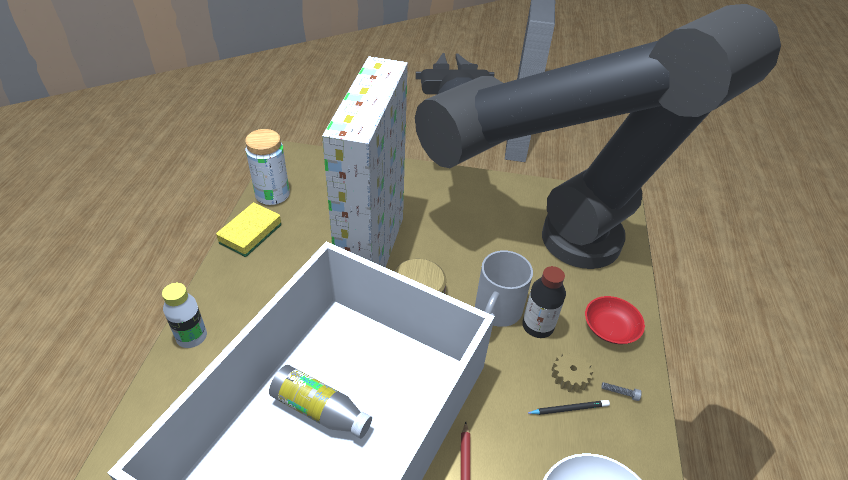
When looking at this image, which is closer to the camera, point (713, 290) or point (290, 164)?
point (290, 164)

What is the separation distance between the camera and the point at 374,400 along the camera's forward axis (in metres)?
0.80

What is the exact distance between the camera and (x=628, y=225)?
41.98 inches

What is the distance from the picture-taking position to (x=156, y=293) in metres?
2.09

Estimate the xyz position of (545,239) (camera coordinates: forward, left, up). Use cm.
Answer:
(100.9, -20.7, 0.1)

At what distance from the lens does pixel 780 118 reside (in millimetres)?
3089

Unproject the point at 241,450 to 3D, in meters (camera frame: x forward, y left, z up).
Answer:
(0.738, 0.227, -0.262)

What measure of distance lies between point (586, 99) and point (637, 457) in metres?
0.46

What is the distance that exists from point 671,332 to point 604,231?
133.0 cm

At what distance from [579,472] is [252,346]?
0.43m

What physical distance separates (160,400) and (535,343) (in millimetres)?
525

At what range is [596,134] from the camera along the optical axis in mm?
2907

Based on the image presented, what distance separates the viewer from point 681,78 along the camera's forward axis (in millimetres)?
694

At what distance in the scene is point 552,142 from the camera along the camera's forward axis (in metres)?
2.84

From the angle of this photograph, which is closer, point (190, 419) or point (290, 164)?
point (190, 419)

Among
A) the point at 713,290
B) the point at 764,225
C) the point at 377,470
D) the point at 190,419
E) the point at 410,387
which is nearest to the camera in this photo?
the point at 190,419

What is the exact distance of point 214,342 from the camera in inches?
33.49

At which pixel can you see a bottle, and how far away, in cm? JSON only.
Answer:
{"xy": [318, 401], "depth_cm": 74.1}
